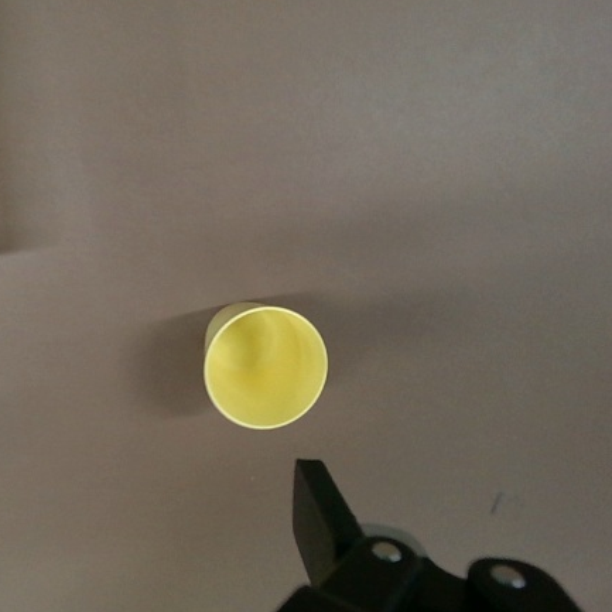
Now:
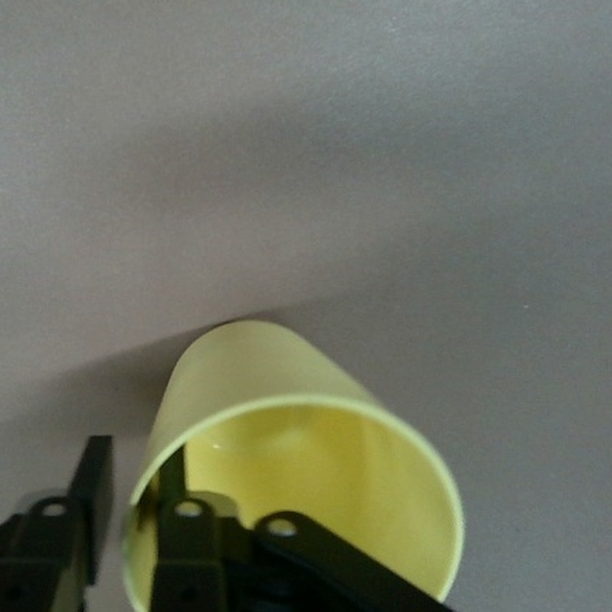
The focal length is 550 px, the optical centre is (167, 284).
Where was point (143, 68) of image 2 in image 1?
[202, 191]
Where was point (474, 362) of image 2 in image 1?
[353, 339]
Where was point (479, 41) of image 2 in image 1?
[353, 189]
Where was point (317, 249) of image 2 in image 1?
[277, 277]
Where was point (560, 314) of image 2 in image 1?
[395, 318]
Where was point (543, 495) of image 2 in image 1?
[390, 414]
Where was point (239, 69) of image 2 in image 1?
[245, 194]
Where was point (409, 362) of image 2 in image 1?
[320, 336]
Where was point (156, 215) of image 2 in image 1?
[203, 256]
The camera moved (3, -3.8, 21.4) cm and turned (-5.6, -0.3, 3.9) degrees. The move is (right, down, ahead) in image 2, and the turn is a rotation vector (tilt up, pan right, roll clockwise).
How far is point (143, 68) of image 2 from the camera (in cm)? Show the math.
In image 1: (202, 191)
Lens distortion: small
Corrected for the turn = (202, 191) rotated by (5.6, 0.3, -3.9) degrees = (197, 132)
Disparity in y = 132 - 68 = 64 px
Pixels from centre = 132 - 284 = -152 px
Depth = (focal length × move down - pixels from centre × move ahead) / disparity = (550 × (-3.8) - (-152) × 21.4) / 64 = (-2090 - (-3252.8)) / 64 = 1162.8 / 64 = 18.2 cm
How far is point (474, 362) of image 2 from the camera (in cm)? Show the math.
In image 1: (353, 339)
Lens distortion: small
Corrected for the turn = (353, 339) rotated by (5.6, 0.3, -3.9) degrees = (357, 272)
Disparity in x = 357 - 474 = -117 px
Pixels from centre = 357 - 167 = 190 px
Depth = (focal length × move right - pixels from centre × move ahead) / disparity = (550 × 3 - 190 × 21.4) / (-117) = (1650 - 4066) / (-117) = -2416 / (-117) = 20.6 cm
